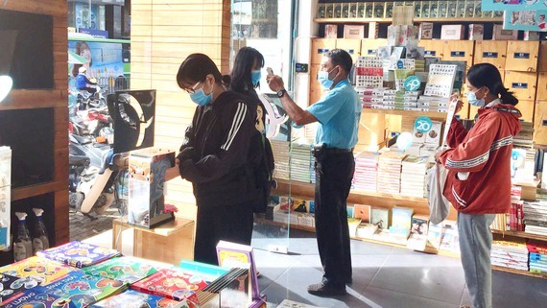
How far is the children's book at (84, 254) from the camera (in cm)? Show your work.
Edges: (36, 253), (121, 254)
Actual size ≈ 27.9 cm
Apparent size = √((121 - 36)² + (254 - 253)²) = 85 px
Focal length ≈ 520 px
Distance = focal length · actual size / apparent size = 520 · 27.9 / 85 = 170.7 cm
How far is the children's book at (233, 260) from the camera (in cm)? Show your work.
Edges: (240, 244), (250, 300)
Actual size ≈ 18.2 cm
Apparent size = √((250 - 240)² + (300 - 244)²) = 57 px
Distance = focal length · actual size / apparent size = 520 · 18.2 / 57 = 166.0 cm
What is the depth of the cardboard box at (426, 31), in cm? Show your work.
Edges: (425, 22), (425, 39)
Actual size ≈ 27.3 cm
Apparent size = 39 - 22 = 17 px
Distance = focal length · actual size / apparent size = 520 · 27.3 / 17 = 835.1 cm
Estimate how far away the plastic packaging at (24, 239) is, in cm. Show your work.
Edges: (19, 211), (23, 259)
Actual size ≈ 17.6 cm
Apparent size = √((23 - 19)² + (259 - 211)²) = 48 px
Distance = focal length · actual size / apparent size = 520 · 17.6 / 48 = 190.7 cm
